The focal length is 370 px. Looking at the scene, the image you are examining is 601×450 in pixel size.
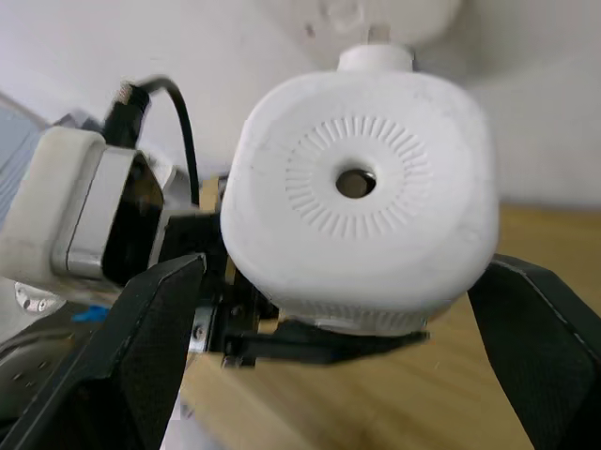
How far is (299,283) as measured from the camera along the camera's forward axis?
7.3 cm

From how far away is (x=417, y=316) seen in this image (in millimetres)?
74

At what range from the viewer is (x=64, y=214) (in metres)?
0.100

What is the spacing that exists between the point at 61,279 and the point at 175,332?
4.6 cm

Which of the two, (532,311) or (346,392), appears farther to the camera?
(346,392)

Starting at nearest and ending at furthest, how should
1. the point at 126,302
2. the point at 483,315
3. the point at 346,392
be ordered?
the point at 126,302 → the point at 483,315 → the point at 346,392

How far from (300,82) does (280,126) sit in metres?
0.013

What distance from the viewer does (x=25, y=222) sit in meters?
0.098

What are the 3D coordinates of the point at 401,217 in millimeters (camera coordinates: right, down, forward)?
(20, -2, 73)

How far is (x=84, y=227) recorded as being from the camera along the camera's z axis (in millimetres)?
101

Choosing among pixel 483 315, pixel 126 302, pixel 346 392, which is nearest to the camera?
pixel 126 302

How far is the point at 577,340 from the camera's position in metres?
0.061

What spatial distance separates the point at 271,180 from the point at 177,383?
0.160 feet

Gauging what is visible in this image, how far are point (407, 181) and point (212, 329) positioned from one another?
0.093 meters

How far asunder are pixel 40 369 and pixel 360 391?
25.6 centimetres

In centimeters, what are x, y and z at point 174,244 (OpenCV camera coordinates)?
(-4.8, 0.6, 13.7)

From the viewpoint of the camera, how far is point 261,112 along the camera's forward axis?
8.6cm

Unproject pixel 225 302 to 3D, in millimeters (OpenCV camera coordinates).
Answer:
(-28, 28, 135)

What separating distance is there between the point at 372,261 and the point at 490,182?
0.028m

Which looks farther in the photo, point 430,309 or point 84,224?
point 84,224

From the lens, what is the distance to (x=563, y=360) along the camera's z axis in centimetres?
6.4

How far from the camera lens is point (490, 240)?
68mm

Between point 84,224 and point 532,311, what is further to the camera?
point 84,224
